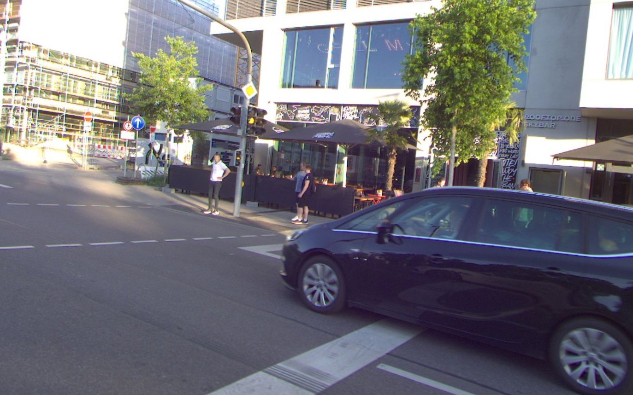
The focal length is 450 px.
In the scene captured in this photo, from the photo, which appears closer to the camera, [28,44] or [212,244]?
[212,244]

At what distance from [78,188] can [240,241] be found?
11.2 m

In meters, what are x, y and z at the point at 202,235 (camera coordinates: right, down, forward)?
(-2.50, 0.81, 10.22)

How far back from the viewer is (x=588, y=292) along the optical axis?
12.2ft

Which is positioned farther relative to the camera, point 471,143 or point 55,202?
point 55,202

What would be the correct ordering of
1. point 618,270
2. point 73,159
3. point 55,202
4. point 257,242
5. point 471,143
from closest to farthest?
point 618,270 < point 257,242 < point 471,143 < point 55,202 < point 73,159

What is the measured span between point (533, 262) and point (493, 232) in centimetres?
67

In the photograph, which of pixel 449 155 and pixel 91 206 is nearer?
pixel 449 155

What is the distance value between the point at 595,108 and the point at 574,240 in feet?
40.6

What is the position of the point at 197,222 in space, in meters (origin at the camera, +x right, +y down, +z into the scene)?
(-3.20, 0.64, 12.52)

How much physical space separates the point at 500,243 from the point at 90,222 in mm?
9024

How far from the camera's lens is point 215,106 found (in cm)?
4683

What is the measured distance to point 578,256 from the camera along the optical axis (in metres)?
3.88

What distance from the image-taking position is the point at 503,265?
415cm

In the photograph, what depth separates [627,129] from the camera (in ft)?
50.6

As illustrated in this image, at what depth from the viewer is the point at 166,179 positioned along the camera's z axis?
890 inches

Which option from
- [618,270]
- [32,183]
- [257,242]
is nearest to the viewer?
[618,270]

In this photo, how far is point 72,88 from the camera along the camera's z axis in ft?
192

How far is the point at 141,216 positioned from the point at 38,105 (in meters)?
40.9

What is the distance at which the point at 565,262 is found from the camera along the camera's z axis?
12.8ft

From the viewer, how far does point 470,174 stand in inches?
940

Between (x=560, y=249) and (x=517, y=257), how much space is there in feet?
1.19

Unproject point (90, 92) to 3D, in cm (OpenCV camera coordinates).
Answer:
(-2460, -1105, 5059)
